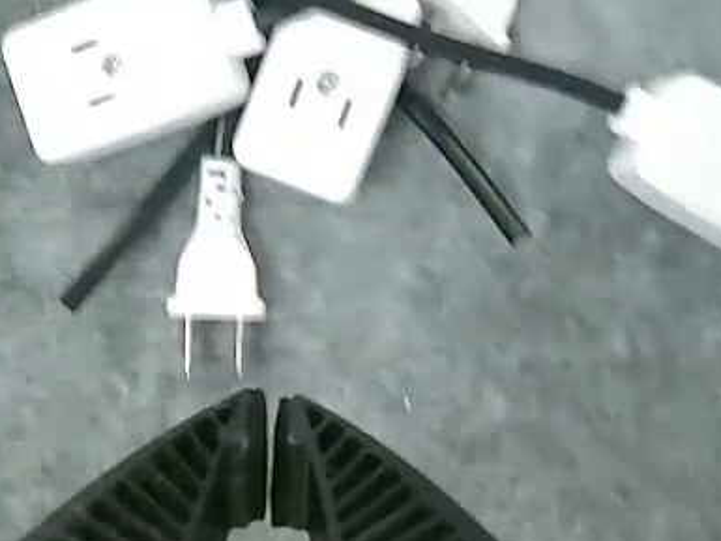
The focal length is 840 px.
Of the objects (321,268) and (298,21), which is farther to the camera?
(321,268)

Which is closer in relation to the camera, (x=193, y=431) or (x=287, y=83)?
(x=193, y=431)

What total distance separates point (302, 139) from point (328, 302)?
47 mm

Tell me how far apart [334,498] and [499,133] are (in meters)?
0.14

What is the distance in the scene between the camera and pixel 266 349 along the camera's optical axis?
0.722ft

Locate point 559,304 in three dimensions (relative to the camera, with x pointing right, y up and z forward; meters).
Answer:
(0.053, -0.009, 0.229)

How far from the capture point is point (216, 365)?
21.9 cm

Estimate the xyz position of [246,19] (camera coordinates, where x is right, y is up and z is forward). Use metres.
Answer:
(-0.025, 0.054, 0.183)

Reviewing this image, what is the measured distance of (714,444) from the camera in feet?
0.78

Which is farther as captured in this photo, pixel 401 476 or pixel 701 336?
pixel 701 336

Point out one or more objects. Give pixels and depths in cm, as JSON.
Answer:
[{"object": "loose two-prong plug", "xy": [220, 274], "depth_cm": 20.4}]

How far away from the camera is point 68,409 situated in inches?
8.46

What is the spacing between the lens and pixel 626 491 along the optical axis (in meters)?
0.24

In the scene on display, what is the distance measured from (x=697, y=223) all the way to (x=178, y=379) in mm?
140

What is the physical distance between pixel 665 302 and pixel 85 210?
155 mm

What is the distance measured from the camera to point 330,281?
0.22 meters

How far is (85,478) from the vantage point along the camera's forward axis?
218 mm

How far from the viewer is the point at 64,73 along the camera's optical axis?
0.612 feet
